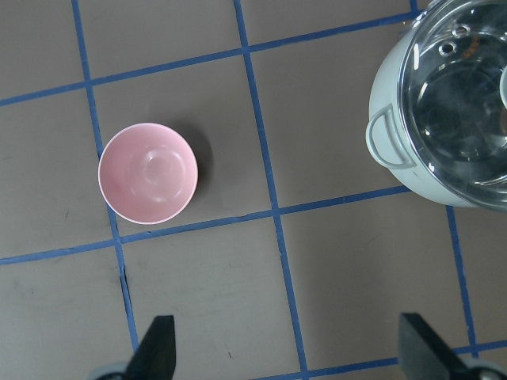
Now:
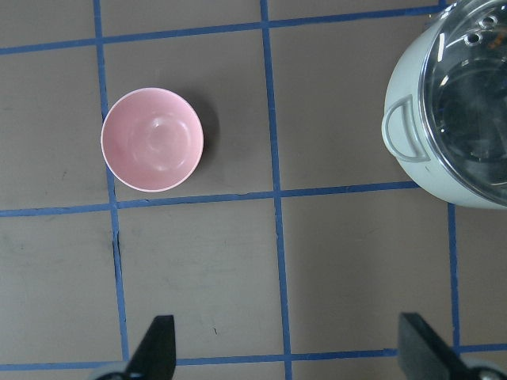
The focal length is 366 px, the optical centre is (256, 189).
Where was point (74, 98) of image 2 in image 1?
[69, 141]
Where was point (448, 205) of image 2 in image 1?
[446, 206]
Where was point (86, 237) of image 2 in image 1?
[94, 274]
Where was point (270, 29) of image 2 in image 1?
[251, 54]
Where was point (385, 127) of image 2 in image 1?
[369, 138]
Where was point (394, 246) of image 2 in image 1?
[398, 251]
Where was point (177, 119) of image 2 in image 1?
[170, 150]
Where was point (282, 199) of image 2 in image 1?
[281, 216]
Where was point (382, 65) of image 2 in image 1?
[363, 76]
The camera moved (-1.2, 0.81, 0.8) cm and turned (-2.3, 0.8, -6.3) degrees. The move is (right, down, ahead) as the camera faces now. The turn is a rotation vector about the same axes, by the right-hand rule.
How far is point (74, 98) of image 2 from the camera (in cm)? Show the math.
Match in image 1: (69, 141)
Lens distortion: small
Corrected for the turn = (69, 141) rotated by (2.3, -0.8, 6.3) degrees = (68, 105)
Parallax in y = 105 − 98 = 7 px, too small to triangulate
Depth by eye ≈ 53.7 cm
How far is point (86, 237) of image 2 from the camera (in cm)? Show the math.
Match in image 1: (94, 274)
Lens distortion: small
Corrected for the turn = (94, 274) rotated by (2.3, -0.8, 6.3) degrees = (82, 241)
Parallax in x = 82 − 86 = -4 px, too small to triangulate
Depth by eye ≈ 54.4 cm
